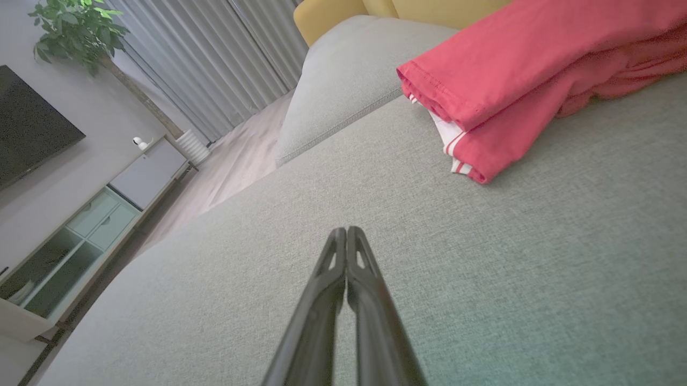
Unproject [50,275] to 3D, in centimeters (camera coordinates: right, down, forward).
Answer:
(-178.2, 37.3, 151.5)

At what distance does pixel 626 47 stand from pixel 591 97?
0.037 meters

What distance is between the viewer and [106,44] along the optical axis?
245.1 centimetres

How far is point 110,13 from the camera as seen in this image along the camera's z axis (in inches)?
97.25

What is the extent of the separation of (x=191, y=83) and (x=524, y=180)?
167.10 inches

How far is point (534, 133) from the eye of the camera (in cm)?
17.3

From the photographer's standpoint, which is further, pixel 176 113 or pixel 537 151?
pixel 176 113

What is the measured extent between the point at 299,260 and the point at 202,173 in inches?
115.33

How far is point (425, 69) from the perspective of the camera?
0.829 ft

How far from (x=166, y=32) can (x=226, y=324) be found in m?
4.154

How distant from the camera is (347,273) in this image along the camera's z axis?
8.0 centimetres

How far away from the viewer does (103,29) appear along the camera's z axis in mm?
2315

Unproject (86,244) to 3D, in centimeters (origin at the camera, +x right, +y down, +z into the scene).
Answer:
(-177.2, 21.1, 175.5)

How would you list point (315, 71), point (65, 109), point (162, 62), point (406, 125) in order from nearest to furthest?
point (406, 125) → point (315, 71) → point (65, 109) → point (162, 62)

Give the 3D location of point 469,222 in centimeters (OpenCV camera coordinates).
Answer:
(8.4, 0.6, 17.6)

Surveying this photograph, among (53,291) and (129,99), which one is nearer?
(53,291)

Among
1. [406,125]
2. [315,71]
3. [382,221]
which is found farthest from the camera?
[315,71]

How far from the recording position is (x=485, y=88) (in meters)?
0.185

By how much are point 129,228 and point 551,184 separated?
258.1 centimetres

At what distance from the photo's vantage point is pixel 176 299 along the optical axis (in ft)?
1.005

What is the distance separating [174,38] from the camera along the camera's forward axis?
310.1 cm

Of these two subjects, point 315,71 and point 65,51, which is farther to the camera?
point 65,51

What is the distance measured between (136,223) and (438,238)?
8.400ft
